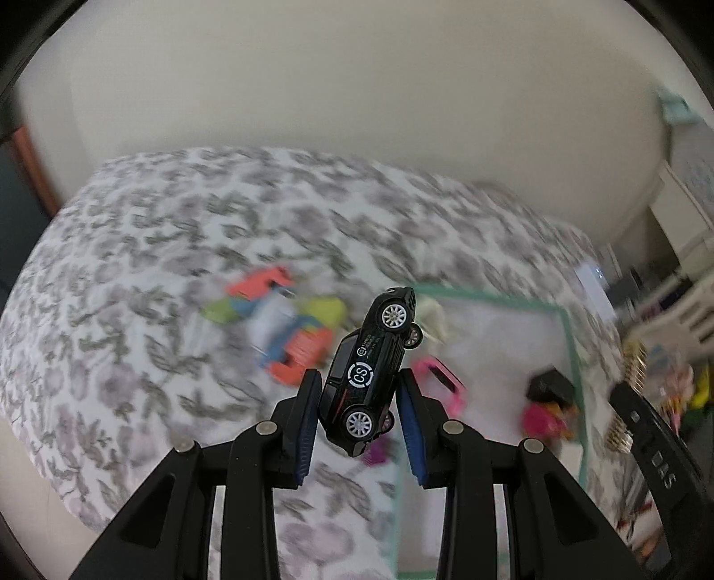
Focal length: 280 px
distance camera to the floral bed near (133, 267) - 298 mm
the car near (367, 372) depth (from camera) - 103 mm
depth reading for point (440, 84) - 321 mm
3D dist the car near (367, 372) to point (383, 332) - 17 mm
